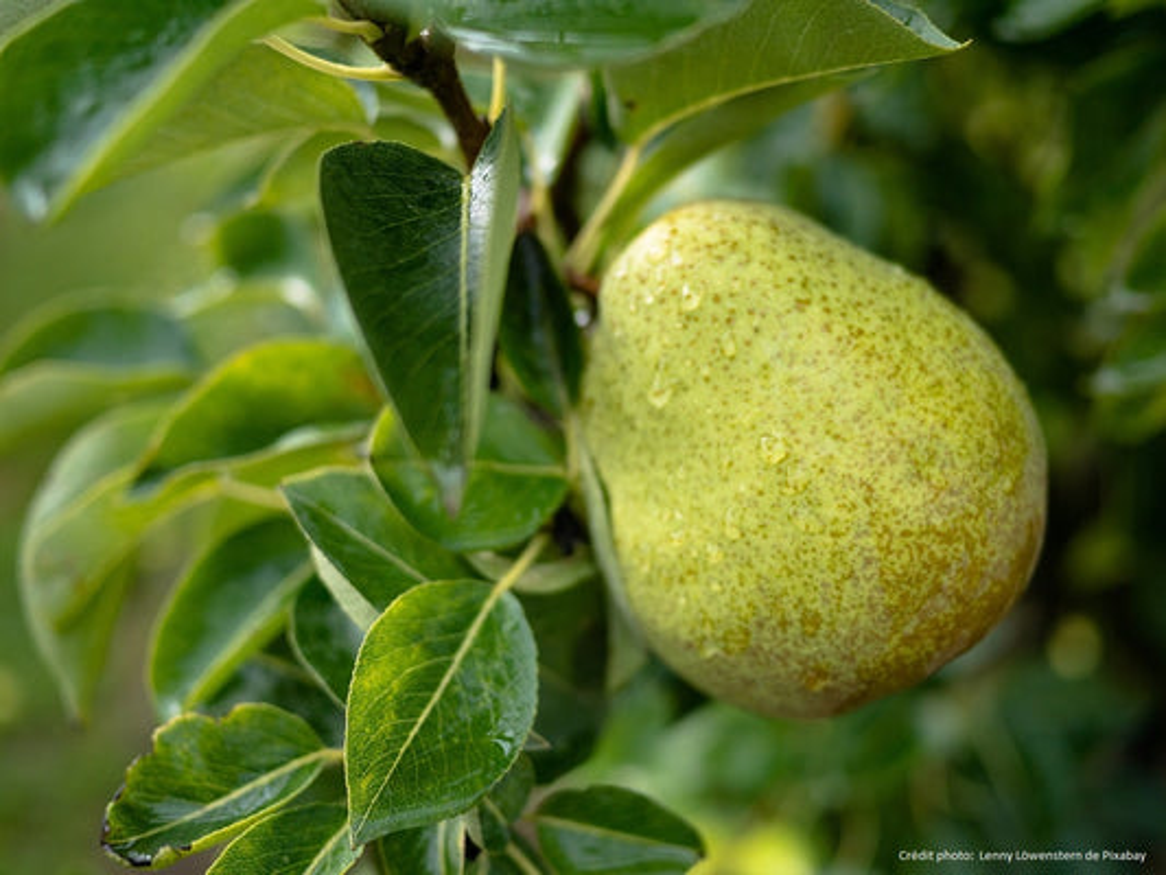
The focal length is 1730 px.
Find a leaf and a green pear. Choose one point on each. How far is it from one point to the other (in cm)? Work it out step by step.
Leaf: pixel (425, 281), depth ≈ 24.7 cm
Green pear: pixel (803, 460), depth ≈ 26.9 cm
Offset in the image plane ≈ 6.2 cm
Depth offset = 26.9 - 24.7 = 2.2 cm
Distance = sqrt(offset in the image plane^2 + depth offset^2) = sqrt(6.2^2 + 2.2^2) = 6.6 cm
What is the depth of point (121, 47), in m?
0.225
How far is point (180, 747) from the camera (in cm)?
27.1
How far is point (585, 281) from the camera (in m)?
0.312
